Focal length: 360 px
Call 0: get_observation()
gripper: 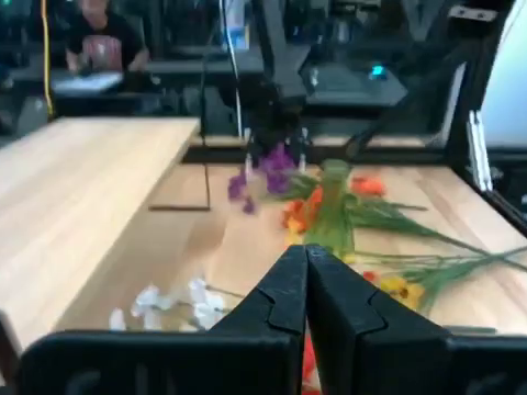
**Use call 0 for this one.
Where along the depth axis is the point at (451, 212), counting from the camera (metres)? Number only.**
0.57

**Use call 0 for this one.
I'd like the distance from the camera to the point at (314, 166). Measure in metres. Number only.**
0.75

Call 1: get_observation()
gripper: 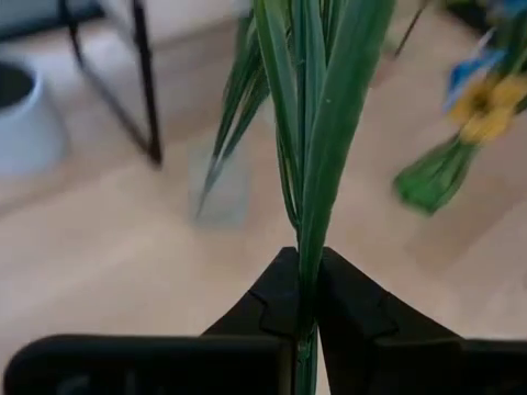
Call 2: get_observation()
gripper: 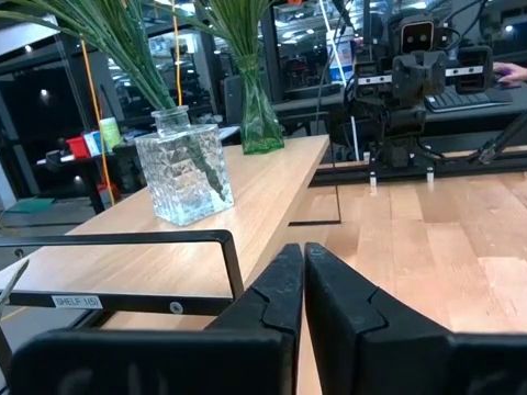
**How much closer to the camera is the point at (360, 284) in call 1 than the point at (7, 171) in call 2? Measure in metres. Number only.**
3.60

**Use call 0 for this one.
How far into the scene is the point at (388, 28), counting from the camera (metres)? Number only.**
0.41

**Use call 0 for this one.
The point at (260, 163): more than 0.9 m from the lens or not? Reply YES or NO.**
NO

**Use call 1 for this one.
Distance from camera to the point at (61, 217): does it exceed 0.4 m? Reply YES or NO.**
NO

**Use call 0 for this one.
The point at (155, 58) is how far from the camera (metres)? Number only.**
1.11

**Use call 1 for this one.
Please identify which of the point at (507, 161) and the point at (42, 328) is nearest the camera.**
point at (42, 328)

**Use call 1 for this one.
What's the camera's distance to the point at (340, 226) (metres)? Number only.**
0.38

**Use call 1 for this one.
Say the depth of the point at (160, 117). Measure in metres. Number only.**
0.42

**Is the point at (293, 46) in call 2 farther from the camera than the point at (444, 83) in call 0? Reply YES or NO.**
YES

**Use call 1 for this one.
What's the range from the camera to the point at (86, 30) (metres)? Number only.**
0.48

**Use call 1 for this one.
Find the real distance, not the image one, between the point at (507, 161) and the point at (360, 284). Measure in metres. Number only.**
0.50

